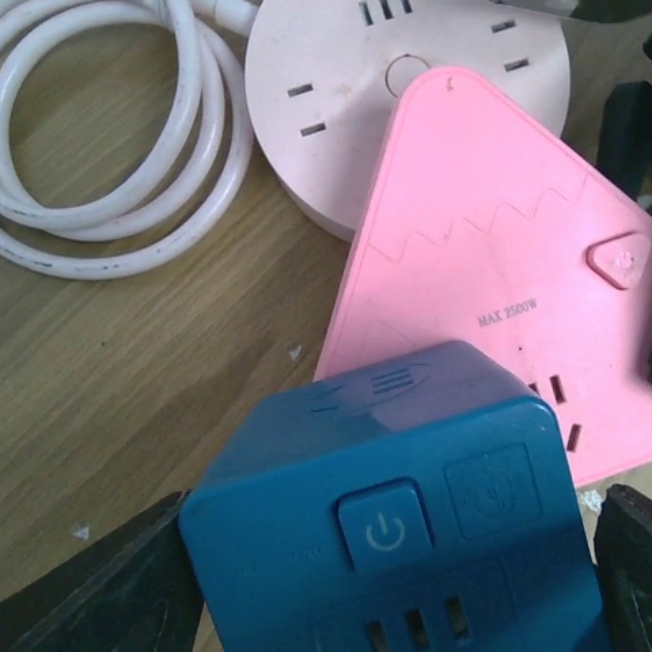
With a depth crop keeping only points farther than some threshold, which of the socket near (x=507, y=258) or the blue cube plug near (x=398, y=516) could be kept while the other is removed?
the socket

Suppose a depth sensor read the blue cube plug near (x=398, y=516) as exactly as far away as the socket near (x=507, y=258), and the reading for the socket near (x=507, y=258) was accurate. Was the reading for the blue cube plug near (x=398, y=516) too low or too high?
too high

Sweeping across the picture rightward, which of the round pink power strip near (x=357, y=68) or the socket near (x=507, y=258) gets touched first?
the round pink power strip

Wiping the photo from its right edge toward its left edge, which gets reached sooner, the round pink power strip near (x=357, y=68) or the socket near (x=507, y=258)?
the socket

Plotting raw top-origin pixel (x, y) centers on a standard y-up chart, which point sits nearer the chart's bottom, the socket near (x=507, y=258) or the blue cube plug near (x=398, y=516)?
the socket

